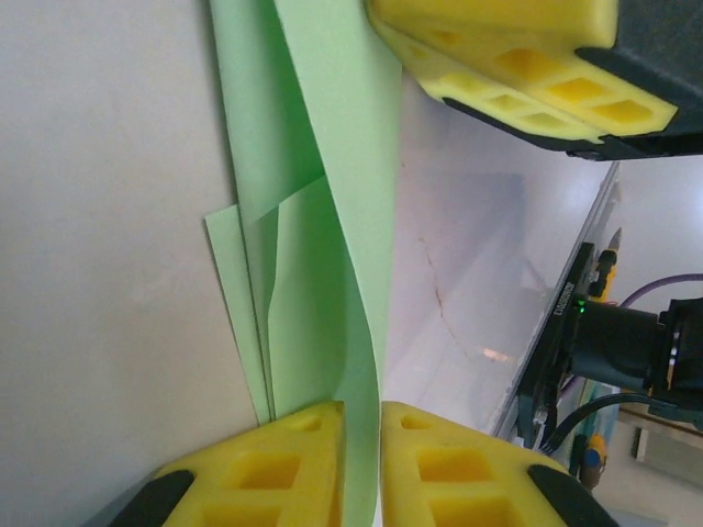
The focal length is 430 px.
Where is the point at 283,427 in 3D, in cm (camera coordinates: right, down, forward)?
(-1.2, 3.0, 7.8)

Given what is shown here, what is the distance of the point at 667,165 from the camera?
0.529m

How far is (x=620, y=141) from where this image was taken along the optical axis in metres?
0.091

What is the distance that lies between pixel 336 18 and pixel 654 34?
48mm

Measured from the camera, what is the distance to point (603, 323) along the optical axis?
0.323 m

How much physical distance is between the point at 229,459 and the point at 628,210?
2.133 feet

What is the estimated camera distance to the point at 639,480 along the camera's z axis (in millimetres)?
1486

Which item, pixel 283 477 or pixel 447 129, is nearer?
pixel 283 477

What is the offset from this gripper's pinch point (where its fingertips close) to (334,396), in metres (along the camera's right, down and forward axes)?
(-0.005, -0.006, -0.002)

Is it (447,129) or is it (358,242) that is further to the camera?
(447,129)

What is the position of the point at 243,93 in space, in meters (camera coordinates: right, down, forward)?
(-0.016, -0.025, 0.063)

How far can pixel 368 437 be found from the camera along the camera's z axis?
9.0 cm

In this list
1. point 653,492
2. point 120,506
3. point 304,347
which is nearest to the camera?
point 120,506

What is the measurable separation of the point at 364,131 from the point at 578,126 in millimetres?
47

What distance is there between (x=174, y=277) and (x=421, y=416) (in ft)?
0.169

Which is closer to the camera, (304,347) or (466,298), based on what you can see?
(304,347)

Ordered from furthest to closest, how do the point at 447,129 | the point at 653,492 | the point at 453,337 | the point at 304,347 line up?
the point at 653,492 → the point at 453,337 → the point at 447,129 → the point at 304,347

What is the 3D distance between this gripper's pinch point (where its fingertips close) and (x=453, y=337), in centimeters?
7.8

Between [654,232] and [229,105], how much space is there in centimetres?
67.0

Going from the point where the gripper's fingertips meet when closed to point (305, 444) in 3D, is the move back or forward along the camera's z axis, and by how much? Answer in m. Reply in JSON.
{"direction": "back", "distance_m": 0.022}

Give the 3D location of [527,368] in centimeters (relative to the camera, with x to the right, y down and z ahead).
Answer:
(11.9, 7.2, 29.1)

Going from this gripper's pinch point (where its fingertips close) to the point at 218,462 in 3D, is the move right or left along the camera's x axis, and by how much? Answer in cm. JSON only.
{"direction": "left", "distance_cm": 2.2}

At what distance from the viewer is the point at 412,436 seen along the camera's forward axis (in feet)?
0.241

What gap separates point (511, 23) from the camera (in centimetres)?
6.5

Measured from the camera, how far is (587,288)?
411mm

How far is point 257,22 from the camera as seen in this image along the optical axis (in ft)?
0.202

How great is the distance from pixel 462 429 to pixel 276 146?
58 mm
